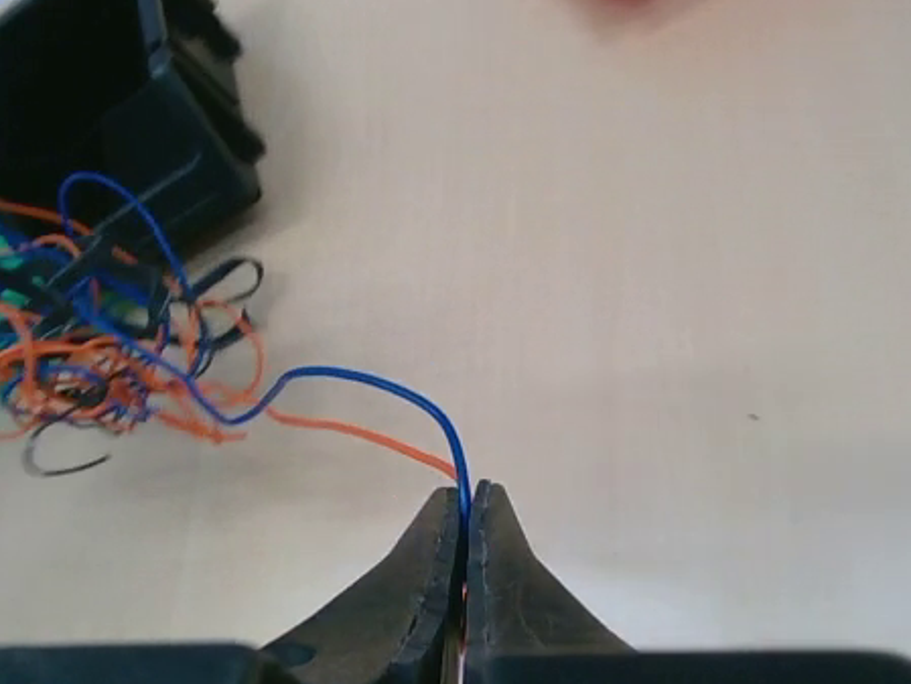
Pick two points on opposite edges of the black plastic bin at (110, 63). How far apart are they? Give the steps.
Actual size ~ 15.3 cm
Edges: (9, 199), (228, 31)
Apparent size = sqrt((228 - 9)**2 + (199 - 31)**2) = 276 px
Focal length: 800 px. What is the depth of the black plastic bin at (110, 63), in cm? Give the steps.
Distance from the camera = focal length * actual size / apparent size = 800 * 15.3 / 276 = 44.3 cm
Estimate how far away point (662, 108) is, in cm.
33.4
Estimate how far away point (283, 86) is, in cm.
44.7
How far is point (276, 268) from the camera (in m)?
0.396
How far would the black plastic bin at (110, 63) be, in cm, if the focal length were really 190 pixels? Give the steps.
Distance from the camera = focal length * actual size / apparent size = 190 * 15.3 / 276 = 10.5 cm
